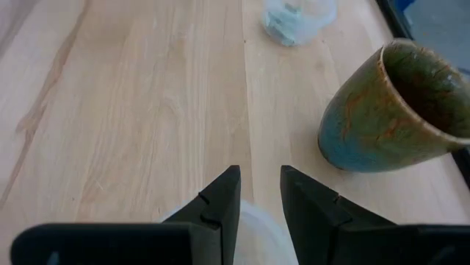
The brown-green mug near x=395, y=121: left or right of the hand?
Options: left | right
right

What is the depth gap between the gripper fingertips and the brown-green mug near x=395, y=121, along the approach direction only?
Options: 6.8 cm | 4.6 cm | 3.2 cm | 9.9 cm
6.8 cm

